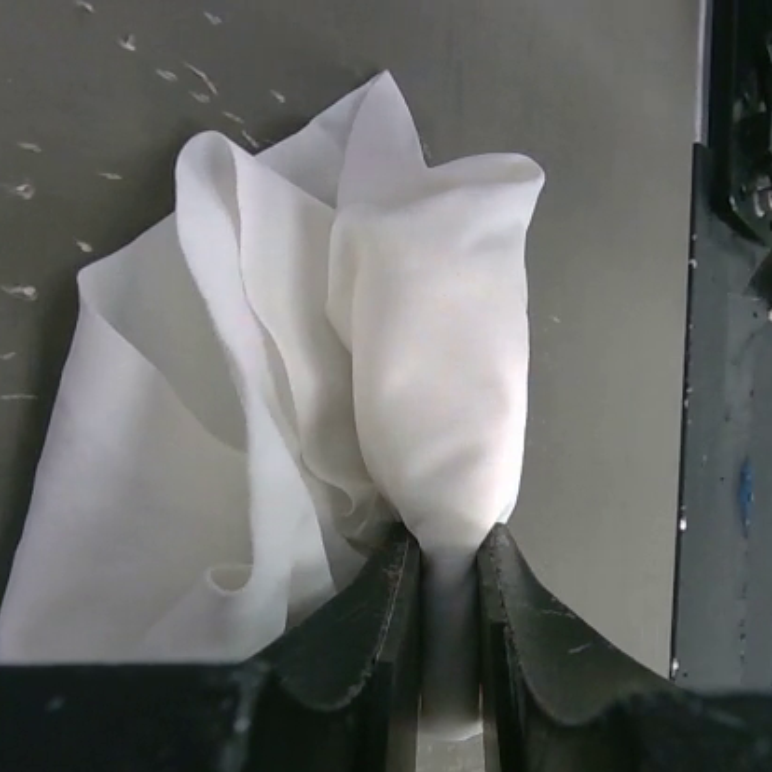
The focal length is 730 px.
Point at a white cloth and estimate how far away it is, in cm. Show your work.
Position in the image: (295, 372)
Endpoints: (74, 348), (523, 423)
Size in pixels = √((523 − 74)² + (423 − 348)²) = 455 px
True size ≈ 7.8 cm
Distance from the camera = focal length × true size ÷ size in pixels = 730 × 7.8 ÷ 455 = 12.5 cm
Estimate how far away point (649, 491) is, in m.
0.26
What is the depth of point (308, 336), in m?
0.13
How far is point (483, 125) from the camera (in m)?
0.18
